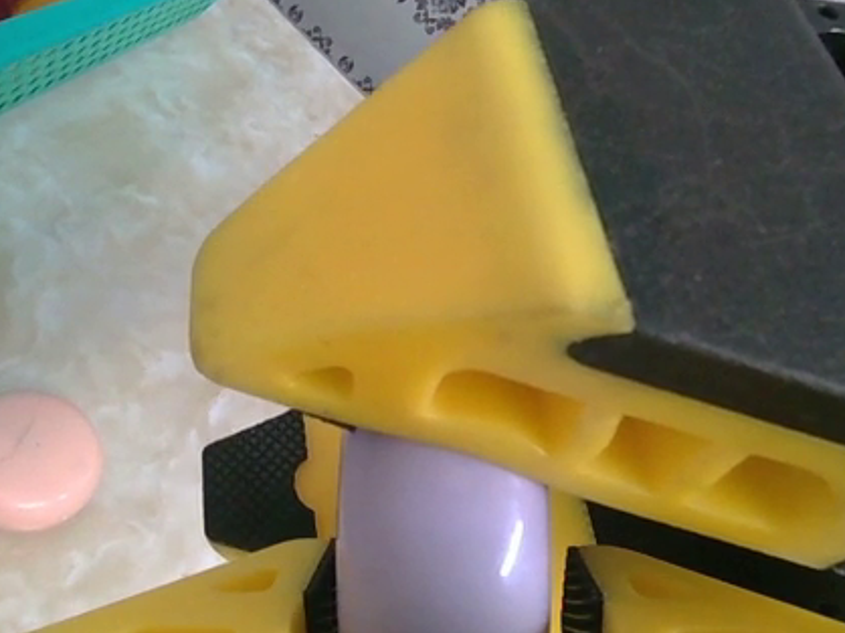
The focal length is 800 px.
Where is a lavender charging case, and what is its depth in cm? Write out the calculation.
Location: (435, 559)
Opposite edges: (336, 600), (550, 600)
Size in pixels = 550 - 336 = 214 px
Actual size: about 2.0 cm
Depth = focal length * actual size / size in pixels = 800 * 2.0 / 214 = 7.5 cm
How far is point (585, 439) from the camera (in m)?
0.064
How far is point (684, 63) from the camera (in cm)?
6.9
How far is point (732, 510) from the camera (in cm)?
6.9
